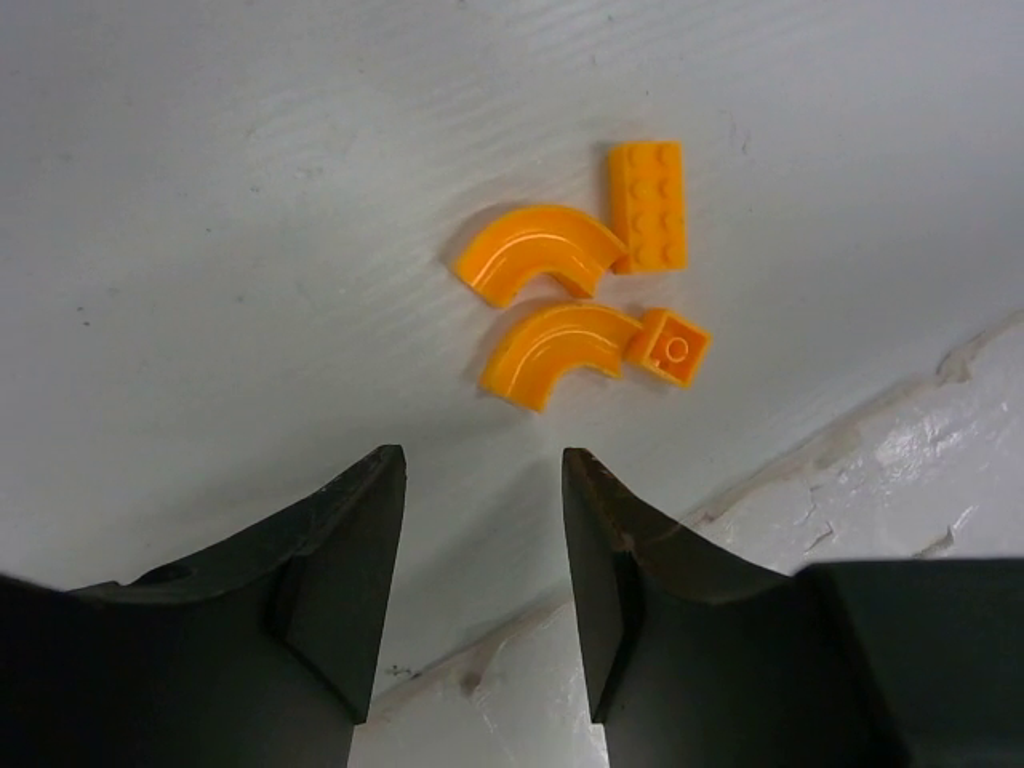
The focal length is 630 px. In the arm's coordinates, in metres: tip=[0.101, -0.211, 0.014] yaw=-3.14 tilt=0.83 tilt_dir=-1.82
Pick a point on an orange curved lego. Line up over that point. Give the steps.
Orange curved lego: at (556, 240)
Spot straight below the gripper: (481, 452)
Offset right in the picture ~ 0.018 m
Offset up in the picture ~ 0.052 m
Picture right, in the arm's axes = (cos(yaw), sin(yaw)) = (cos(-3.14), sin(-3.14)) = (-1.000, -0.002)
Picture up, in the arm's axes = (-sin(yaw), cos(yaw)) = (0.002, -1.000)
Move = offset right * picture right + offset up * picture up = 0.018 * (-1.000, -0.002) + 0.052 * (0.002, -1.000) = (-0.018, -0.052) m
Goal = tip + move = (0.101, -0.211) + (-0.018, -0.052) = (0.083, -0.263) m
Length of the move = sqrt((-0.018)**2 + (-0.052)**2) = 0.055 m
Lined up already (within 0.02 m)? 0.055 >= 0.02, so no
